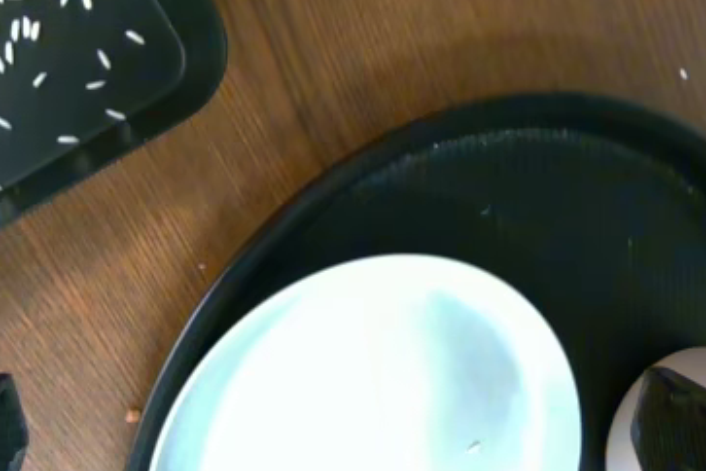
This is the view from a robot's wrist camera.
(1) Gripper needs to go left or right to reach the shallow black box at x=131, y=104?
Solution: left
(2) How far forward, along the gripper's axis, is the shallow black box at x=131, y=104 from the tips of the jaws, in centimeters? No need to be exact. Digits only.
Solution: 15
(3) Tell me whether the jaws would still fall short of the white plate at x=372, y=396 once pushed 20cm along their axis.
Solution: no
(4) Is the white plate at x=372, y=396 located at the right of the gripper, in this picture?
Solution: yes
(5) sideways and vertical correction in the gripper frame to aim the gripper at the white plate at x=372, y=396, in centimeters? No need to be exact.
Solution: 2 right and 13 down
